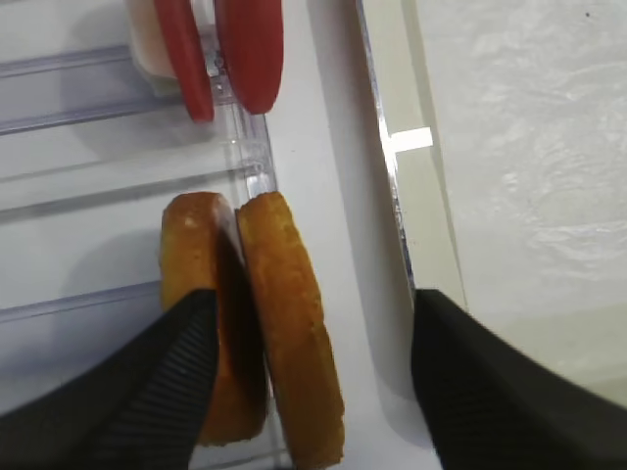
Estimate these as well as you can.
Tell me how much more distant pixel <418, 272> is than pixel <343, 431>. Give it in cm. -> 10.8
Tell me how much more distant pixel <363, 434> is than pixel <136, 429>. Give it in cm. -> 17.8
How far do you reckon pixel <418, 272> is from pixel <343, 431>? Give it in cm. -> 12.2
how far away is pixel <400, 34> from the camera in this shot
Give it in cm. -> 25.7
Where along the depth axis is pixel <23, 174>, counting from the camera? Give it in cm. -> 24.4
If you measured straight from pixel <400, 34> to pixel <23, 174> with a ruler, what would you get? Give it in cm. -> 20.7
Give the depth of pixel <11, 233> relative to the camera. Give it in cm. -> 24.2
